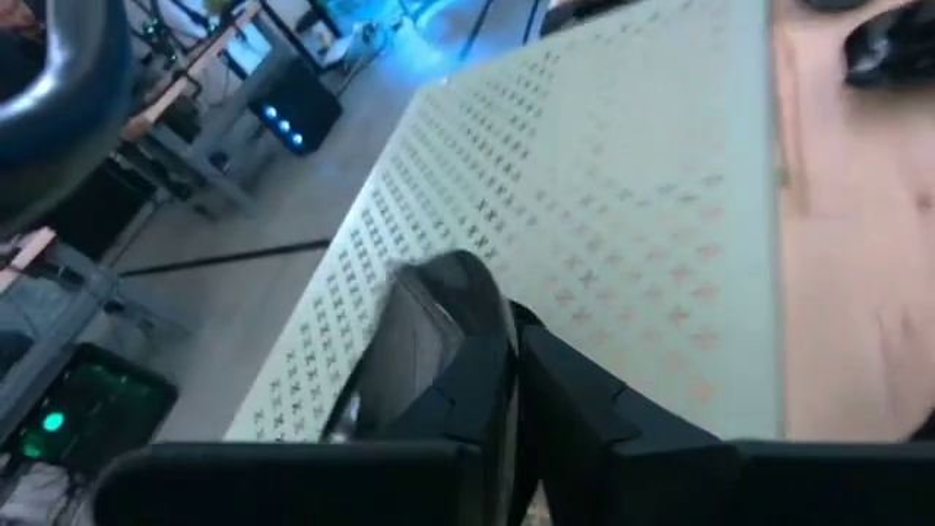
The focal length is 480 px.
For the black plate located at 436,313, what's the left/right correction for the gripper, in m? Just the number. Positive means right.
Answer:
-0.019
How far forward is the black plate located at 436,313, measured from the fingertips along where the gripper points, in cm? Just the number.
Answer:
1.5
